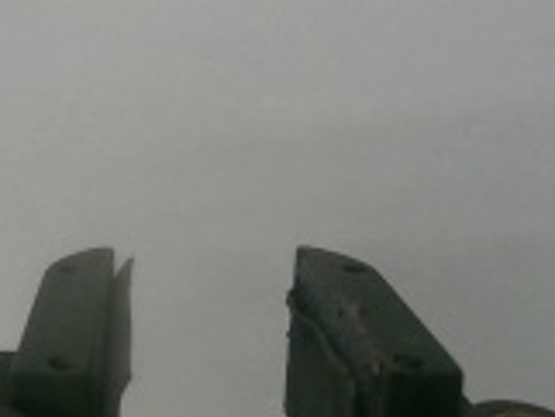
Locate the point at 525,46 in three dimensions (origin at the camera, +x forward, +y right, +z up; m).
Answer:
(0.188, 0.055, 0.037)

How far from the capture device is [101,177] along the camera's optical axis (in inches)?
7.60

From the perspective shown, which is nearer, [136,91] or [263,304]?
[263,304]

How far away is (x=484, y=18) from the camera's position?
0.195 m

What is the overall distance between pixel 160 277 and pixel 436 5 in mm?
98

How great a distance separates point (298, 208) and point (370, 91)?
3.6 cm

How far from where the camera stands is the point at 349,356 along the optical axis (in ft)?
0.273

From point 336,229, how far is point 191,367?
0.145 feet

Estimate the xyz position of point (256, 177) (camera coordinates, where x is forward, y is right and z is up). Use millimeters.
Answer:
(183, -6, 7)

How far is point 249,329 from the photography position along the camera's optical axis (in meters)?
0.161

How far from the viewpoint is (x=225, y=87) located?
201mm

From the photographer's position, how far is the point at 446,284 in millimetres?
159

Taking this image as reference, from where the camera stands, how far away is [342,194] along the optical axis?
175mm

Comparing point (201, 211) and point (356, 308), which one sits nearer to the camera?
point (356, 308)

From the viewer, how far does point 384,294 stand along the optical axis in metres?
0.091

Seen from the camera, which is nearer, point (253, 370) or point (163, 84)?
point (253, 370)

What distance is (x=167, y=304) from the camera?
0.551 feet

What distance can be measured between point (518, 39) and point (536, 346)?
0.077 m

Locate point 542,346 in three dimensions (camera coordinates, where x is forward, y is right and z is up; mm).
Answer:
(148, 48, -26)

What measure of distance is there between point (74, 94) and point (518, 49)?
0.115m

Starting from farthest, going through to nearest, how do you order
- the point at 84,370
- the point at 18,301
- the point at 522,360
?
1. the point at 18,301
2. the point at 522,360
3. the point at 84,370

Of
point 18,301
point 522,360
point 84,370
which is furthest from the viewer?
point 18,301

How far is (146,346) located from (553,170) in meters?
0.093
